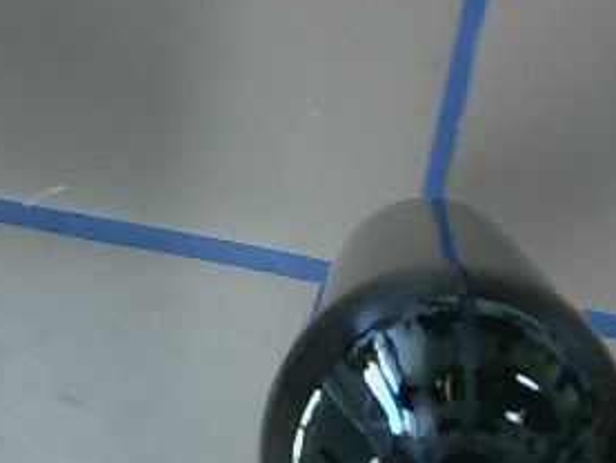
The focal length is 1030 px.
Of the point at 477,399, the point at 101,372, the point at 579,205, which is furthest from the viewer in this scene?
the point at 101,372

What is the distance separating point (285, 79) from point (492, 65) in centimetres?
8.5

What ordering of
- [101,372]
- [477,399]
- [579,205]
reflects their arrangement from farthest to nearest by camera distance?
[101,372] → [579,205] → [477,399]

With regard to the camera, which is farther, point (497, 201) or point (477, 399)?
point (497, 201)

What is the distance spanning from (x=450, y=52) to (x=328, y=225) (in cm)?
8.7

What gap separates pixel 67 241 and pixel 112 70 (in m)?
0.07

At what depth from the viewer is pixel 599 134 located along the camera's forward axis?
0.41 m

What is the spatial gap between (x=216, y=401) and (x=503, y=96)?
0.17 meters

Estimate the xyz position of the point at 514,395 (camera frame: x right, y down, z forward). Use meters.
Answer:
(0.035, 0.028, 0.174)

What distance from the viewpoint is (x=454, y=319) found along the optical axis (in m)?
0.18

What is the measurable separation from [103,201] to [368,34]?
0.424 feet

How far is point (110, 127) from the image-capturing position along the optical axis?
0.43 meters

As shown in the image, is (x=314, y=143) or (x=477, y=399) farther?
(x=314, y=143)

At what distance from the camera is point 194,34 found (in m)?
0.42

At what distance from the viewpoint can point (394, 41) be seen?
413mm

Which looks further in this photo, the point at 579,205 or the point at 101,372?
the point at 101,372

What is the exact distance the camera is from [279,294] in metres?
0.43

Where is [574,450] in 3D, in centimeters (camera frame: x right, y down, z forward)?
(4.5, 3.7, 17.5)

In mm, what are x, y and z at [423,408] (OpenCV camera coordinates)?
(19, 29, 172)

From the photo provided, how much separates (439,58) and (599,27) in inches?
2.61

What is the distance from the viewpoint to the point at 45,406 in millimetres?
449

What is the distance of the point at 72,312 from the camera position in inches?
17.40

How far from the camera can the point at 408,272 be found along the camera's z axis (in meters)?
0.20
